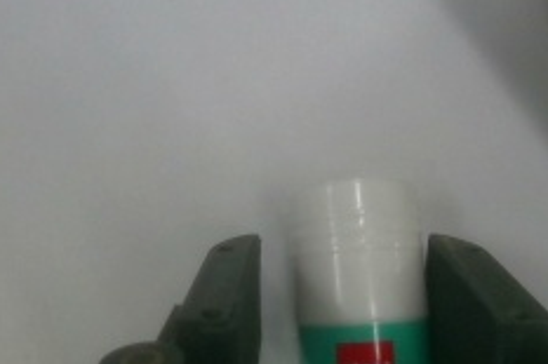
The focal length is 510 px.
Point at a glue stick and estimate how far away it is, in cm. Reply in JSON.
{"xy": [356, 226], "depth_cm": 9.2}
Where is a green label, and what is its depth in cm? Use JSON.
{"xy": [365, 362], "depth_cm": 8.9}
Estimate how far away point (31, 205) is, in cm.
12.4
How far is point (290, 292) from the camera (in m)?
0.117
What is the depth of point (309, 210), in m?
0.097
